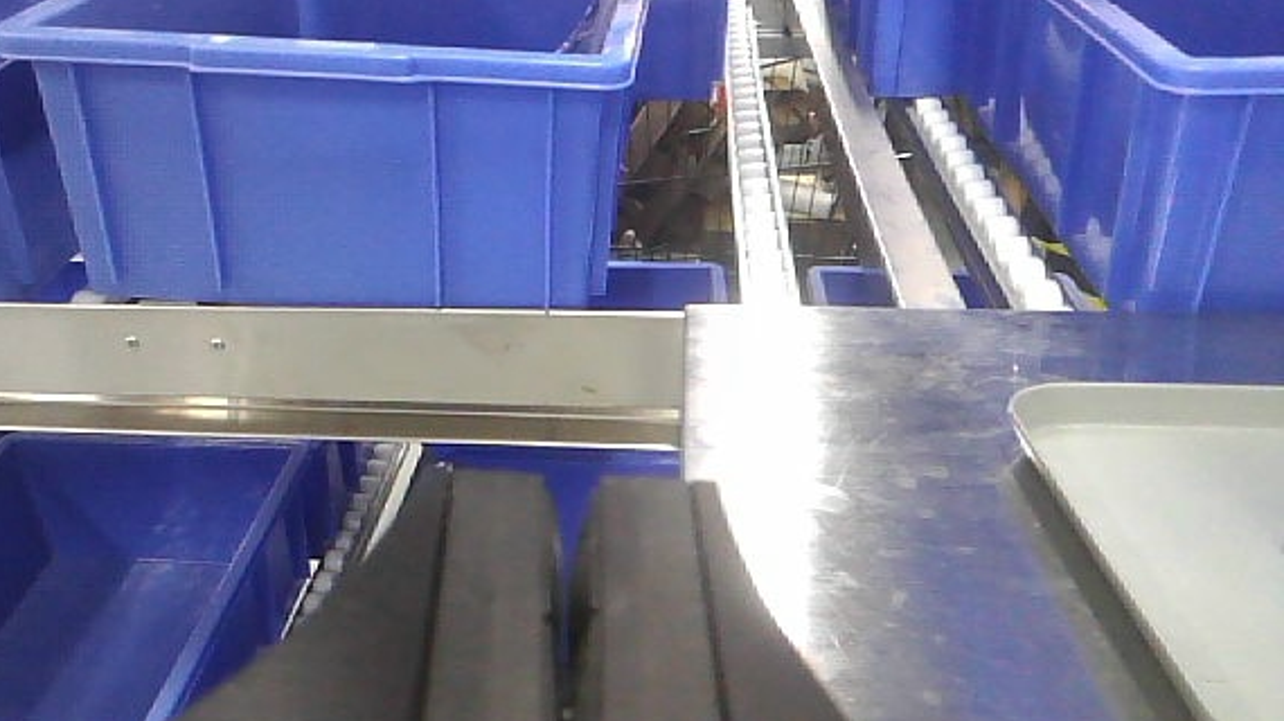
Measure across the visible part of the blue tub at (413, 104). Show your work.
True size ~ 31.5 cm
Edges: (44, 93), (629, 111)
Apparent size = sqrt((629 - 44)**2 + (111 - 93)**2) = 585 px
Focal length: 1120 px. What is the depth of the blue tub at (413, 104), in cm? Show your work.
Distance from the camera = focal length * true size / apparent size = 1120 * 31.5 / 585 = 60.3 cm
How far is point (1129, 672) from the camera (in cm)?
33.3
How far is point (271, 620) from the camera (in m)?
1.075
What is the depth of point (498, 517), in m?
0.107
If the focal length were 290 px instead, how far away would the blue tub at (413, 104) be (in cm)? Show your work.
Distance from the camera = focal length * true size / apparent size = 290 * 31.5 / 585 = 15.6 cm
